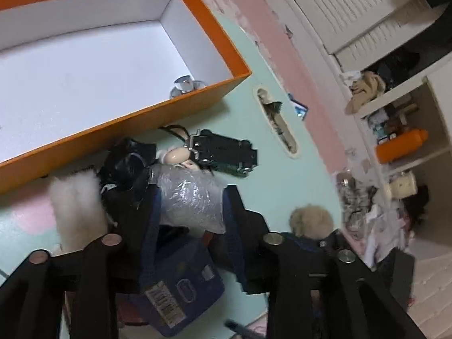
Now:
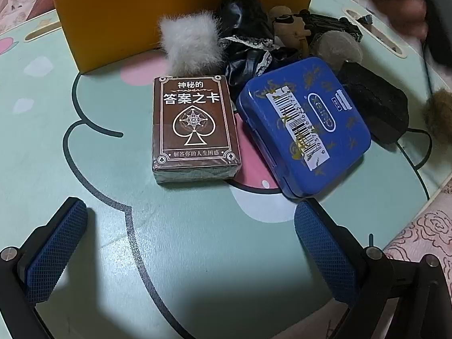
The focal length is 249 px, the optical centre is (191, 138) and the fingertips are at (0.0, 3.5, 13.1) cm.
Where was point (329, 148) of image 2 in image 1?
[187, 312]
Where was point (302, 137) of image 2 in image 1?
[168, 312]
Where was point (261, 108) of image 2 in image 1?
[139, 303]
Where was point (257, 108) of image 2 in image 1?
[137, 303]
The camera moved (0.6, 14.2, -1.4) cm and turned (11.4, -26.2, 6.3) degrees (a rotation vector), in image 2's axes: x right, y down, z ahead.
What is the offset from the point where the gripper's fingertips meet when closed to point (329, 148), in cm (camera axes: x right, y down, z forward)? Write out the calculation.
Same point in image 1: (187, 312)
Lens distortion: too large to triangulate
Depth by eye ≈ 11.3 cm
Right of the camera ≈ 7.0 cm
Down from the camera ≈ 0.5 cm
Offset = (right, down, depth) - fingertips = (7.0, 0.5, 11.3) - (0.0, 3.5, 13.1) = (7.0, -3.0, -1.8) cm
Between the fingers? no
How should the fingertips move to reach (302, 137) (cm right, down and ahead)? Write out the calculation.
Same point in image 1: (168, 312)
Lens distortion: too large to triangulate
Depth by eye ≈ 11.3 cm
Right of the camera ≈ 5.4 cm
Down from the camera ≈ -0.1 cm
Offset = (right, down, depth) - fingertips = (5.4, -0.1, 11.3) - (0.0, 3.5, 13.1) = (5.4, -3.6, -1.8) cm
Between the fingers? no
